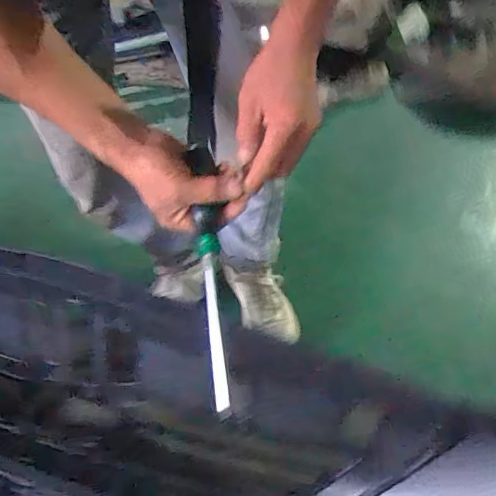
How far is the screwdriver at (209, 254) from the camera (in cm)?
44.8
